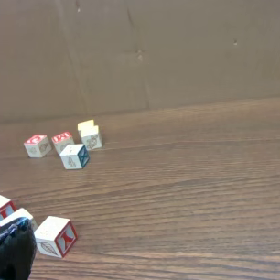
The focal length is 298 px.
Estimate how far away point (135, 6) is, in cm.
56.0
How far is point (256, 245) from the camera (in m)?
0.297
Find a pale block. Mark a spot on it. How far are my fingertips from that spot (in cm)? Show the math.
Where the fingertips would meet: at (175, 234), depth ≈ 9.5 cm
Pale block: at (56, 235), depth ≈ 31.5 cm
Ahead = object depth - fingertip depth = 31.5 - 9.5 = 22.0 cm
Right of the fingertips ≈ -12.7 cm
Down from the fingertips ≈ 8.3 cm
Straight-line distance = √(ahead² + right² + down²) = √(22.0² + (-12.7)² + 8.3²) = 26.7 cm
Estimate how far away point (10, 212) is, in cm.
38.7
